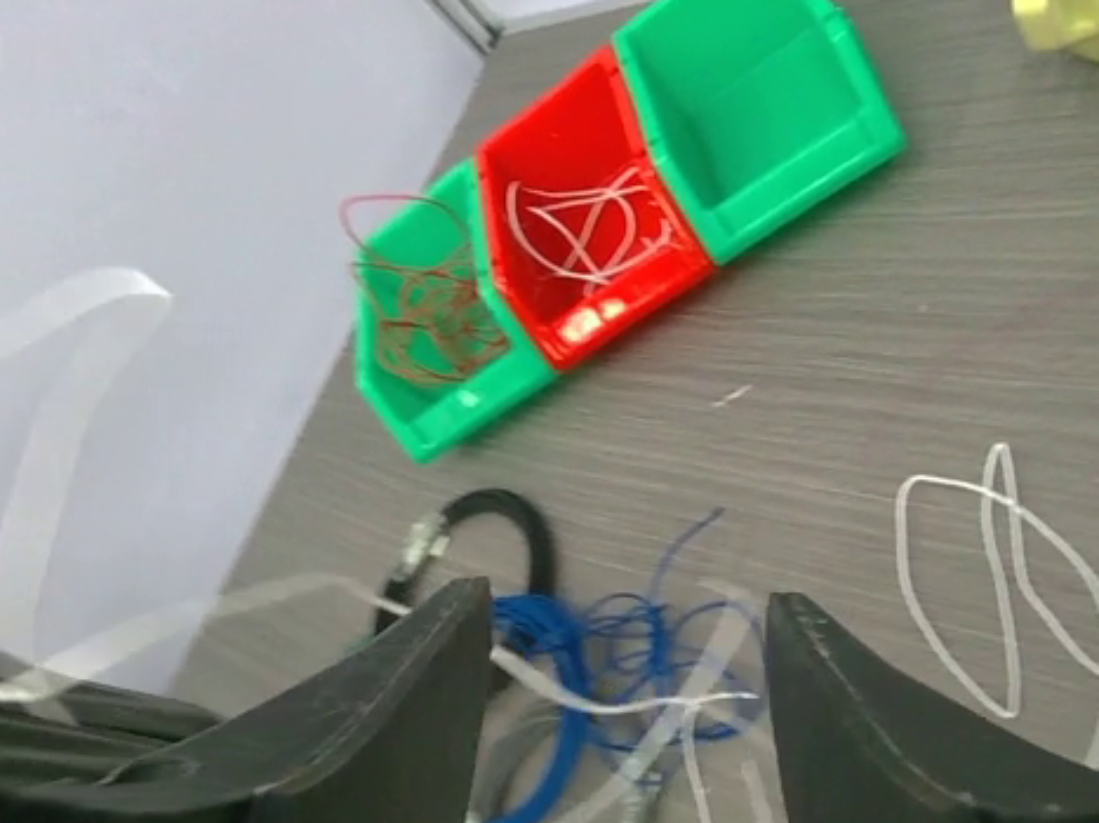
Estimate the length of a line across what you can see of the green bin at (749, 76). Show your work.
Physical span: about 12.1 cm
Edges: (652, 151), (850, 24)
Span in pixels = sqrt((850 - 652)^2 + (151 - 24)^2) = 235 px
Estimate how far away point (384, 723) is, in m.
0.087
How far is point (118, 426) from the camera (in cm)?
74.0
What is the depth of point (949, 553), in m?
0.408
